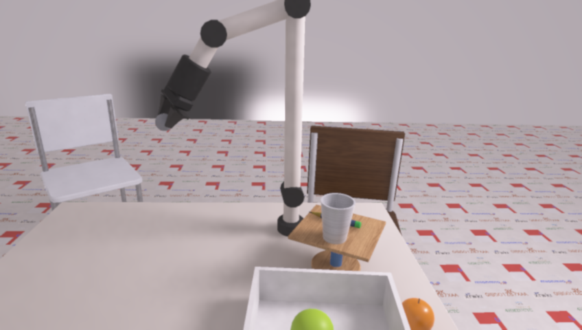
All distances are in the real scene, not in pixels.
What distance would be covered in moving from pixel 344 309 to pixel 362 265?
15.4 centimetres

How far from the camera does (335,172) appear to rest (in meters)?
1.760

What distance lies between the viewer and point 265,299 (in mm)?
735

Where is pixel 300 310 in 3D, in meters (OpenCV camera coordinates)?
(0.018, 0.277, 0.713)

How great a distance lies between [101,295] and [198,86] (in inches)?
18.13

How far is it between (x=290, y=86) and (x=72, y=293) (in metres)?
0.611

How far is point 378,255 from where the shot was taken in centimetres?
89.2

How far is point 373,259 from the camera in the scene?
0.876 m

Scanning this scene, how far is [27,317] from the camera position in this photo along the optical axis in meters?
0.678

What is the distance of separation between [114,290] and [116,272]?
5.9 centimetres

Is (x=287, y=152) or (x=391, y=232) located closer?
(x=287, y=152)

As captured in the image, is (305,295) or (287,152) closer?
(305,295)

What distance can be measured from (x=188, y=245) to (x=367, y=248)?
1.420ft

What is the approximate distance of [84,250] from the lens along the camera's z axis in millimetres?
871

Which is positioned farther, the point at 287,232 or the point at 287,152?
the point at 287,232

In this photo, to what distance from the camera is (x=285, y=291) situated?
727mm

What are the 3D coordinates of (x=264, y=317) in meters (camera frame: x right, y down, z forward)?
(-0.049, 0.283, 0.693)

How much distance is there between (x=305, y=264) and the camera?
2.792 feet

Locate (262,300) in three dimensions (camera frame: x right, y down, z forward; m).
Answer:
(-0.056, 0.266, 0.734)

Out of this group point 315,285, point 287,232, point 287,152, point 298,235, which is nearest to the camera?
point 315,285

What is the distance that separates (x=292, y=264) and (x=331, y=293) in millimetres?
147

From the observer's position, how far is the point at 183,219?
39.92 inches

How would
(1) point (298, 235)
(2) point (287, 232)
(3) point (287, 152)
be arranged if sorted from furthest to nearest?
1. (2) point (287, 232)
2. (3) point (287, 152)
3. (1) point (298, 235)
